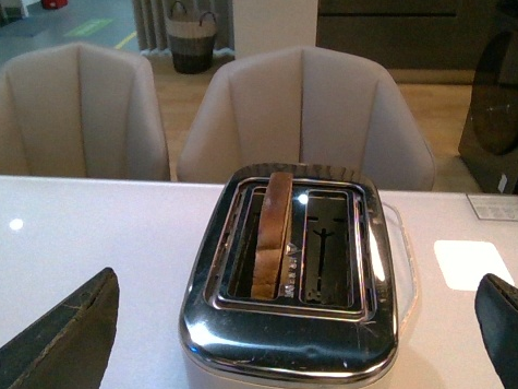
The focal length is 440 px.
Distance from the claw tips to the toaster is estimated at 20.1 cm.
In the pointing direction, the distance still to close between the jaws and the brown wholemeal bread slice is 19.6 cm.
